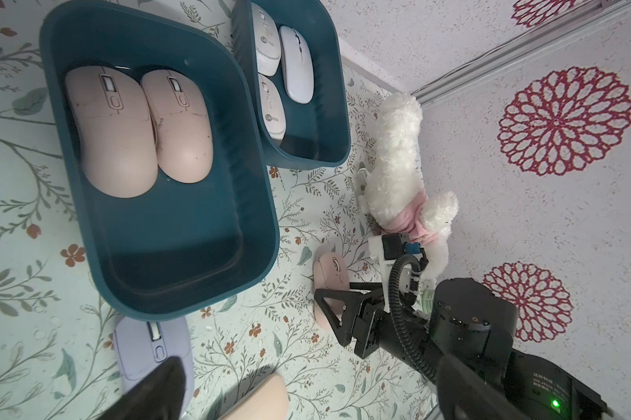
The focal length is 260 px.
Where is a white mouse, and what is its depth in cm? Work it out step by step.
Position in the image: (297, 60)
Opposite edges: (294, 29), (301, 103)
Size in pixels = sqrt((301 - 294)**2 + (103 - 29)**2) = 74 px
True size ~ 11.1 cm
Distance = focal length * true size / size in pixels = 260 * 11.1 / 74 = 39.0 cm
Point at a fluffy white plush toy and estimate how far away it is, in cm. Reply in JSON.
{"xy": [394, 199], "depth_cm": 45.0}
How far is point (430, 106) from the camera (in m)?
0.754
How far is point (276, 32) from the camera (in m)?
0.389
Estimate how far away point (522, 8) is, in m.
0.506
